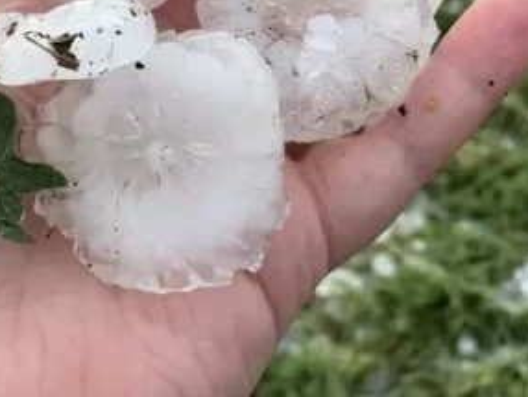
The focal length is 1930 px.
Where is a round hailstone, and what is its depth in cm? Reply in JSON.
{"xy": [333, 4], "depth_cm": 40.0}
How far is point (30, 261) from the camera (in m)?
0.389
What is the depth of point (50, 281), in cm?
38.7
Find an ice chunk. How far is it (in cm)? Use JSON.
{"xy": [168, 165], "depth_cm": 37.9}
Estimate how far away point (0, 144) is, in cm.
37.2
